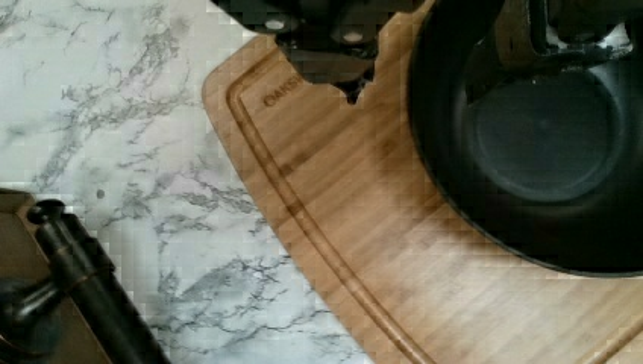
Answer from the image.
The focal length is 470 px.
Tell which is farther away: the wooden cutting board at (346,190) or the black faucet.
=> the wooden cutting board
